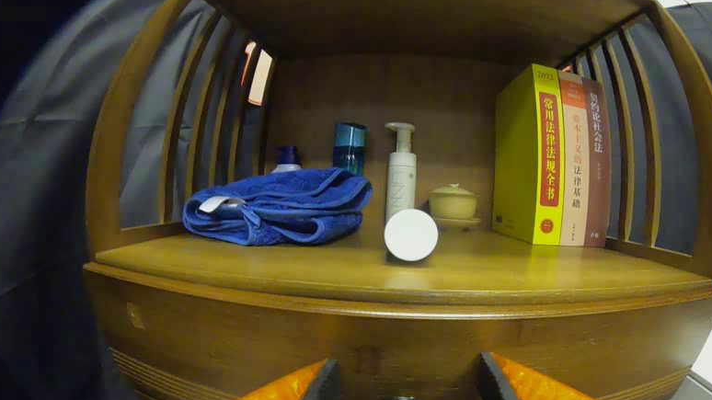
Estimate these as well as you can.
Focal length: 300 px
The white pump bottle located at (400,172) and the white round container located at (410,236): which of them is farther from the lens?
It's the white pump bottle.

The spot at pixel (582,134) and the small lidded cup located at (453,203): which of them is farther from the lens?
It's the small lidded cup located at (453,203).

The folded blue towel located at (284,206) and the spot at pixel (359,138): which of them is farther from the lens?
It's the spot at pixel (359,138).

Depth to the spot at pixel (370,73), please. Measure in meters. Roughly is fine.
0.59 meters from the camera.

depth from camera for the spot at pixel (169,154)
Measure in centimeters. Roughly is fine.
Roughly 33 centimeters from the viewpoint.

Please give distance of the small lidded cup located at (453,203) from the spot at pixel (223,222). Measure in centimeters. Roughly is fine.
roughly 35 centimeters

